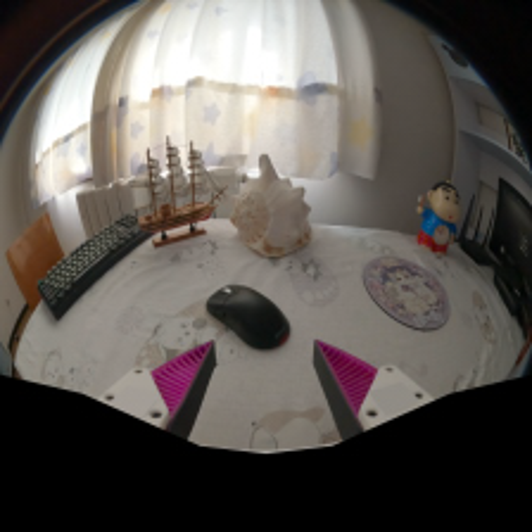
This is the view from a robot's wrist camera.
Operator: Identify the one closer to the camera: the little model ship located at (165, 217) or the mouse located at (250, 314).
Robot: mouse
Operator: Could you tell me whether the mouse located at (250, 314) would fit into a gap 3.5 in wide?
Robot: yes
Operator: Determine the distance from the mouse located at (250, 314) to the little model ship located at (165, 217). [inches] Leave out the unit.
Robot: 12
